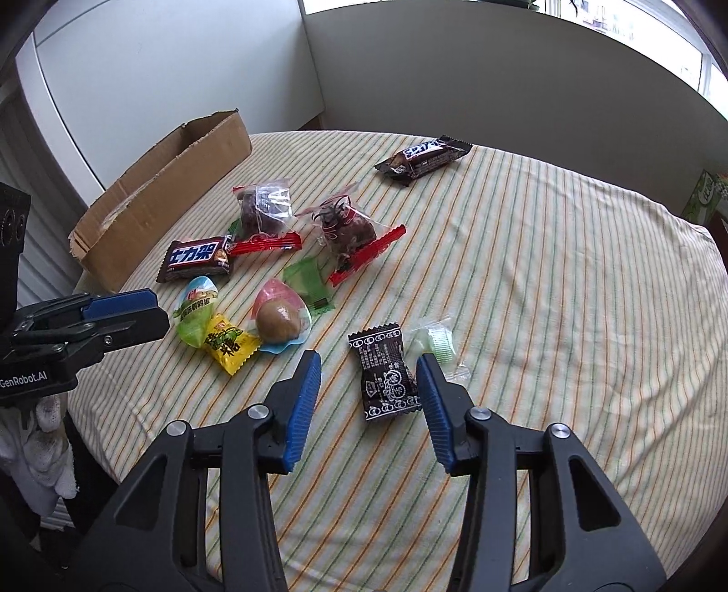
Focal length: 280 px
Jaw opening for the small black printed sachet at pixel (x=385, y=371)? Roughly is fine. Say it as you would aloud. Two centimetres.
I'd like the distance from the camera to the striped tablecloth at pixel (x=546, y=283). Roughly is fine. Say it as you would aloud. Fifteen centimetres.
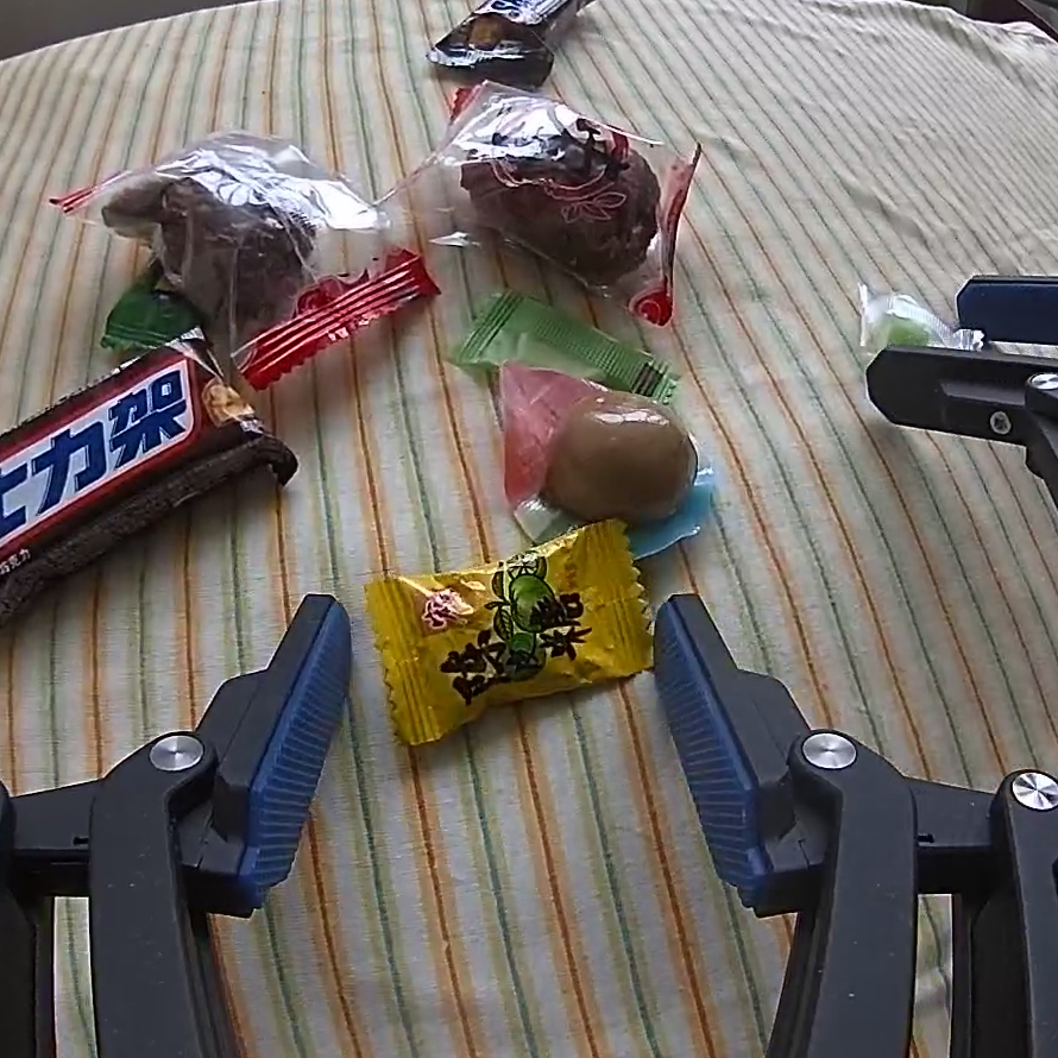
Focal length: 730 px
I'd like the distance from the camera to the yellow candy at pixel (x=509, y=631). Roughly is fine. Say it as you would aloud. Twelve centimetres.
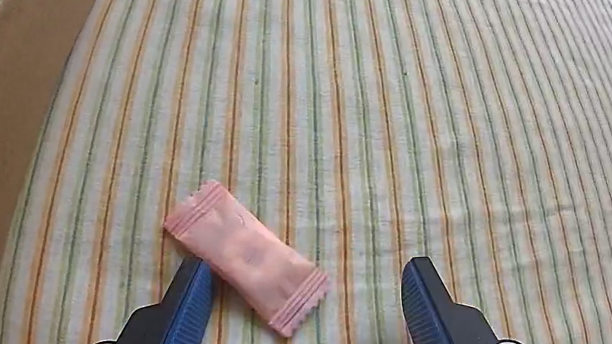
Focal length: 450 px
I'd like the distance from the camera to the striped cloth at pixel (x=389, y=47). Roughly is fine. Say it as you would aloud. Eighteen centimetres.
